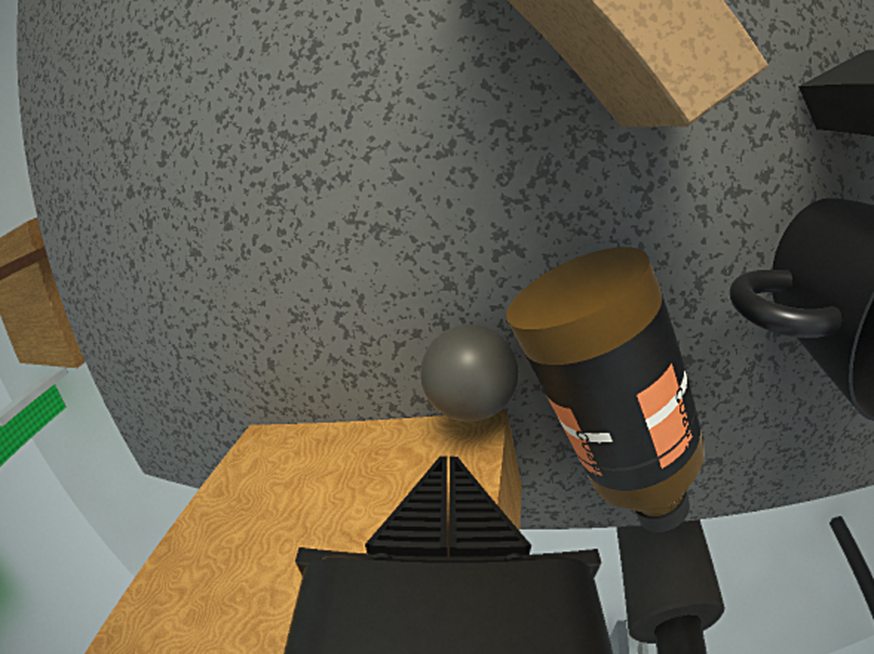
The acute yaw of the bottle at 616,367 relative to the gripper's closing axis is 60 deg.
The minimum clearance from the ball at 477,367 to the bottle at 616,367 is 0.3in.
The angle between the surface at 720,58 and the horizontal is 0 deg.
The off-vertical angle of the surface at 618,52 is 0 deg.
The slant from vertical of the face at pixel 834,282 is 2 deg.
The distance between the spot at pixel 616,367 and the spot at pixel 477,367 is 2.2in.
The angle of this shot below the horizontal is 61 deg.
